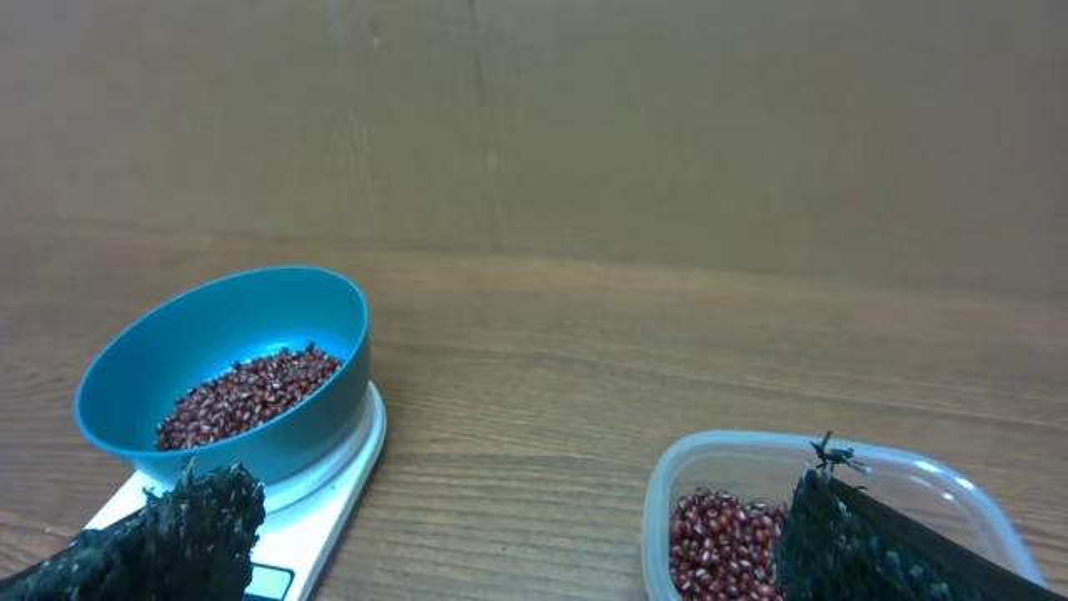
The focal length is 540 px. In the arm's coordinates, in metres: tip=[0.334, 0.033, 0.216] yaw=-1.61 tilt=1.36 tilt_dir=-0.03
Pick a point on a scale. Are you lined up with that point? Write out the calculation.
Scale: at (309, 501)
Going straight down, the gripper lands: below the picture
Offset right in the picture ≈ -0.145 m
Offset up in the picture ≈ 0.134 m
Picture right, in the arm's axes = (cos(yaw), sin(yaw)) = (cos(-1.61), sin(-1.61)) = (-0.039, -0.999)
Picture up, in the arm's axes = (-sin(yaw), cos(yaw)) = (0.999, -0.039)
Move = offset right × picture right + offset up × picture up = -0.145 × (-0.039, -0.999) + 0.134 × (0.999, -0.039) = (0.140, 0.140) m
Goal = tip + move = (0.334, 0.033) + (0.140, 0.140) = (0.474, 0.173) m
Distance to move = √(0.140² + 0.140²) = 0.198 m
Lined up (within 0.02 m)? 0.198 ≥ 0.02, so no
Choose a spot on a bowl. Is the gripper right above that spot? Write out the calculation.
Bowl: at (257, 311)
Going straight down, the gripper lands: below the picture
Offset right in the picture ≈ -0.212 m
Offset up in the picture ≈ 0.262 m
Picture right, in the arm's axes = (cos(yaw), sin(yaw)) = (cos(-1.61), sin(-1.61)) = (-0.039, -0.999)
Picture up, in the arm's axes = (-sin(yaw), cos(yaw)) = (0.999, -0.039)
Move = offset right × picture right + offset up × picture up = -0.212 × (-0.039, -0.999) + 0.262 × (0.999, -0.039) = (0.270, 0.202) m
Goal = tip + move = (0.334, 0.033) + (0.270, 0.202) = (0.604, 0.235) m
Distance to move = √(0.270² + 0.202²) = 0.337 m
Lined up (within 0.02 m)? 0.337 ≥ 0.02, so no
